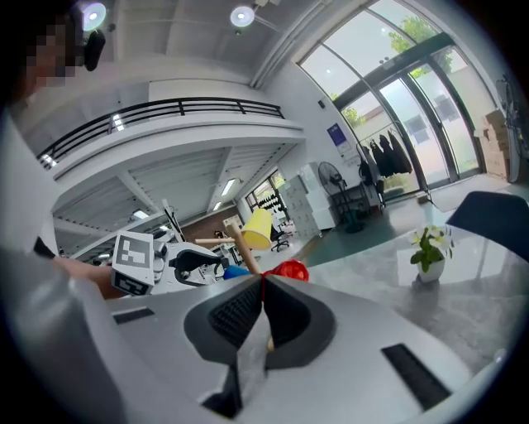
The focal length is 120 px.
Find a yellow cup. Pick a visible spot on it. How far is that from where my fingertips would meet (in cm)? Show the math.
Where the fingertips would meet: at (259, 271), depth: about 10.7 cm
Yellow cup: at (256, 232), depth: about 22.9 cm
Forward = object depth - fingertip depth = 22.9 - 10.7 = 12.2 cm
Right of the fingertips: about -1.3 cm
Down from the fingertips: about -1.7 cm
Total distance = sqrt(forward^2 + right^2 + down^2) = sqrt(12.2^2 + (-1.3)^2 + (-1.7)^2) = 12.4 cm
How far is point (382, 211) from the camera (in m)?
2.06
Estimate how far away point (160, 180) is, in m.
2.11
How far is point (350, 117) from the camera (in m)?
2.10
